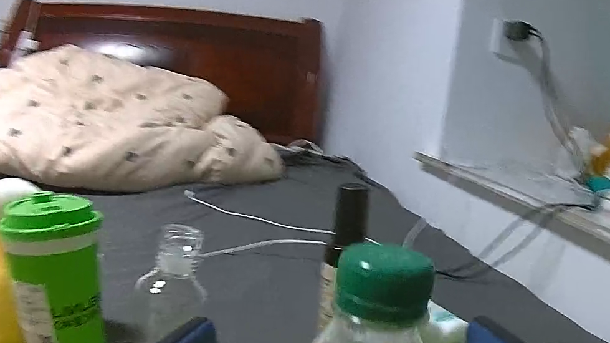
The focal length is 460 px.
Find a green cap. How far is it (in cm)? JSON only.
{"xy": [383, 284], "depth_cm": 13.7}
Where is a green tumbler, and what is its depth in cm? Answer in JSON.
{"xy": [47, 233], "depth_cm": 27.9}
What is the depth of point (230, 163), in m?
1.183
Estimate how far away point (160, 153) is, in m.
1.039
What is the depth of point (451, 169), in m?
1.019
